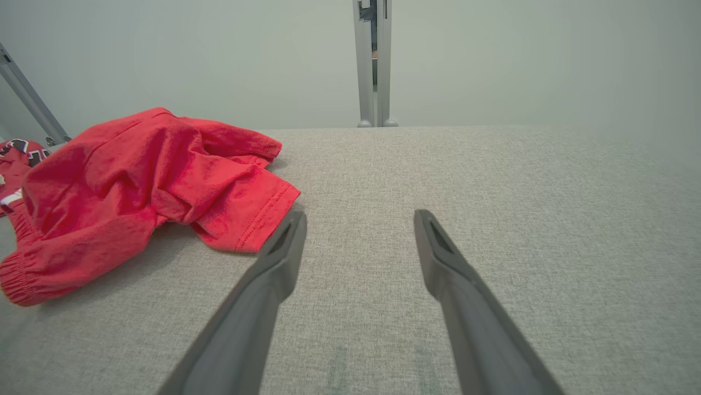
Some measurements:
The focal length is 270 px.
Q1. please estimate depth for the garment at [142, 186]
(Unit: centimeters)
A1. about 21.5 cm

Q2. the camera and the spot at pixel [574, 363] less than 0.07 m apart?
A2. no

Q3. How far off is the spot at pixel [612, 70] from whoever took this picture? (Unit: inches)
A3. about 22.4 in

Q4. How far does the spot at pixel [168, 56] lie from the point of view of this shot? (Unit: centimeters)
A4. about 67.1 cm

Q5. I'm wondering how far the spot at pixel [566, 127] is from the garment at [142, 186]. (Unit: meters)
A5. about 0.519 m

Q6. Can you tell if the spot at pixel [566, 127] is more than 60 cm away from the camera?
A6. no

